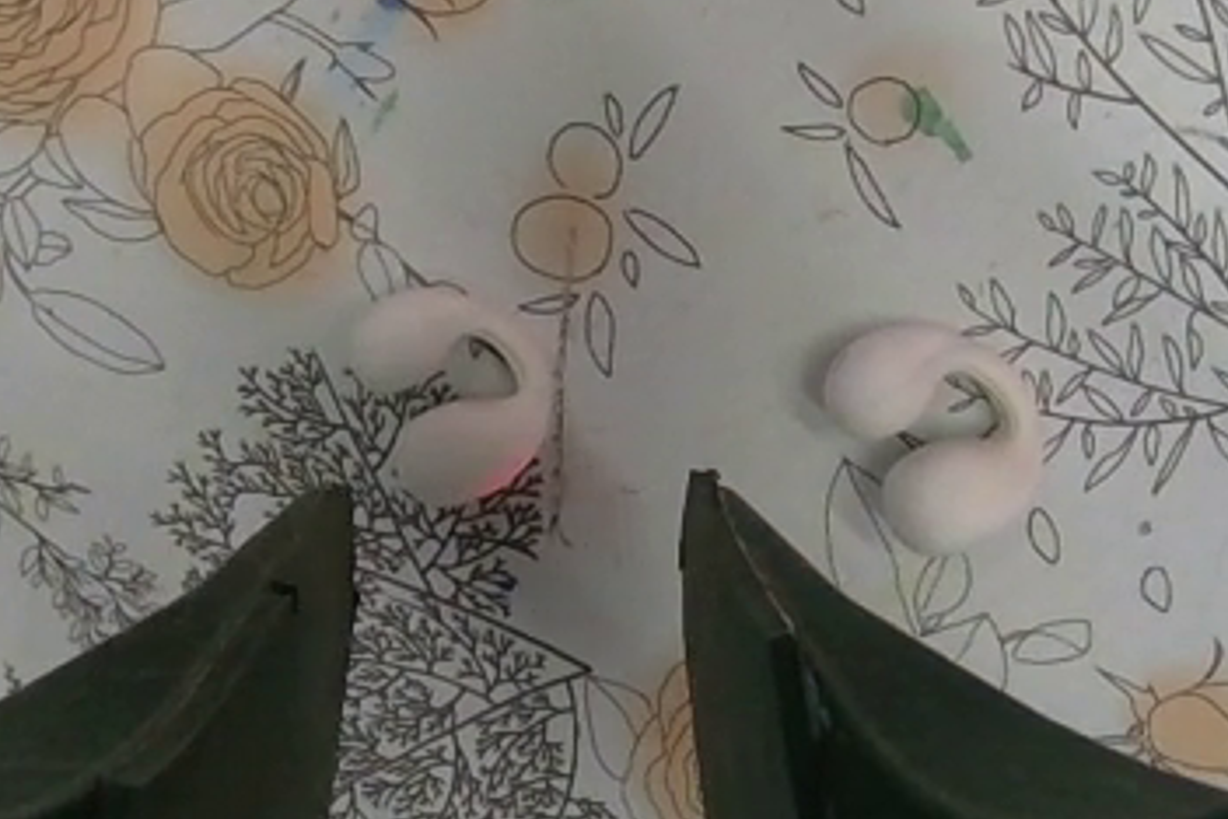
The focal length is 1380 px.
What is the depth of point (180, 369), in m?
0.187
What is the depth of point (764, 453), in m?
0.176
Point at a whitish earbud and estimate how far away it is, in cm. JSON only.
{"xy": [960, 488], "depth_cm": 15.9}
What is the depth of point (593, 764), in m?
0.191
